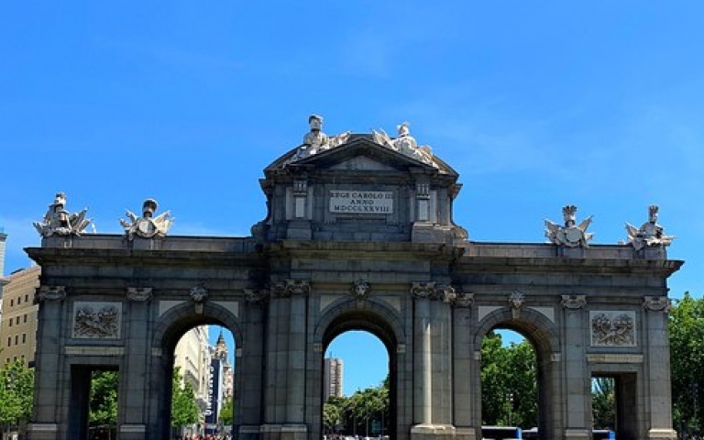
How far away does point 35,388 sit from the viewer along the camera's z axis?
194ft

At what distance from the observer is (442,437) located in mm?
55703

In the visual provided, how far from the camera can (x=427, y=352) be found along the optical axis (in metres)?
56.8

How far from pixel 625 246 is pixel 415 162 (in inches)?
621

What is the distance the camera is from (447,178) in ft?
196

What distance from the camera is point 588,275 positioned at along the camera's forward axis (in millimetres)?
61319

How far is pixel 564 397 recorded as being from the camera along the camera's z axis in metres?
59.8

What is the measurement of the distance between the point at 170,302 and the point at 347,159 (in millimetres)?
14904

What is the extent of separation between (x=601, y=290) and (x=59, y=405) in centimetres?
3604

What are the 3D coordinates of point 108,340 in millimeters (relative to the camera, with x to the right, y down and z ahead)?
(-15760, 7813, 60117)

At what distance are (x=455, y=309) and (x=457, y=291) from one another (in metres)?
1.19

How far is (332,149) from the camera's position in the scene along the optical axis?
59013 mm

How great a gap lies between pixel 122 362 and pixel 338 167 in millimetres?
18768

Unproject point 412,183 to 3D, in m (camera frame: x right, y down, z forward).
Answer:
(3.90, -2.31, 59.02)

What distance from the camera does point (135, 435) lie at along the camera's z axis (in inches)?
2298

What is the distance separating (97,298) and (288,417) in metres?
15.2

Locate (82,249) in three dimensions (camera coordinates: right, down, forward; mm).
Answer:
(-17472, 1933, 60168)

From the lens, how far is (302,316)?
2237 inches
